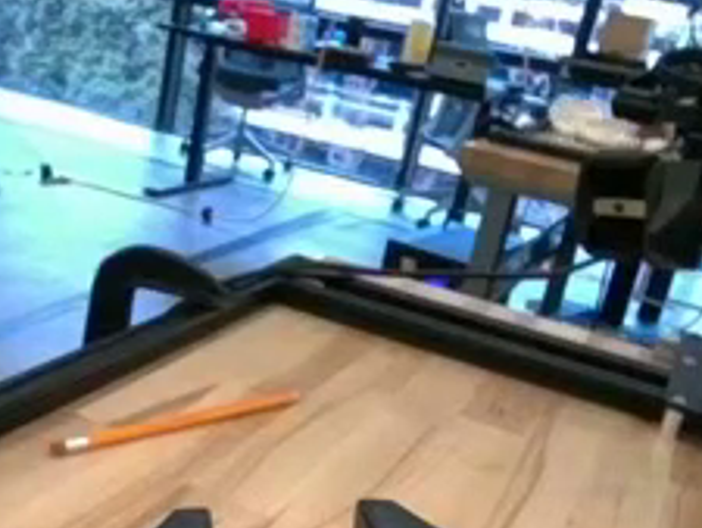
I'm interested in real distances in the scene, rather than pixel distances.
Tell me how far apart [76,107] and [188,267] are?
4.288 meters

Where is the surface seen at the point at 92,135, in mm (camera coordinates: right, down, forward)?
(-1253, -617, 4837)

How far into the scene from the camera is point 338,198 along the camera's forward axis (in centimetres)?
443.5

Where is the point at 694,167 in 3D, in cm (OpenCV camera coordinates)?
(17.9, -4.9, 58.3)

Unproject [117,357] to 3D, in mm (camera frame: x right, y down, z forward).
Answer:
(-145, 58, 613)

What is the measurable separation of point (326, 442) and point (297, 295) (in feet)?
0.832

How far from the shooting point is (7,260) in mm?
3257

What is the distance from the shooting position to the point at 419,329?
799mm

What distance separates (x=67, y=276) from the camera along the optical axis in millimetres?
3238

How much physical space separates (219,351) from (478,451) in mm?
186

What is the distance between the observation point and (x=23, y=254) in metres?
3.352

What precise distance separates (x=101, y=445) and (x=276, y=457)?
0.318 feet

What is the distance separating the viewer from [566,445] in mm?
668

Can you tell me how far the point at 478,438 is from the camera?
0.641 m

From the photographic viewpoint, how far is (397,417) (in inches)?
25.45

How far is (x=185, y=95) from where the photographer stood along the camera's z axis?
4613 mm
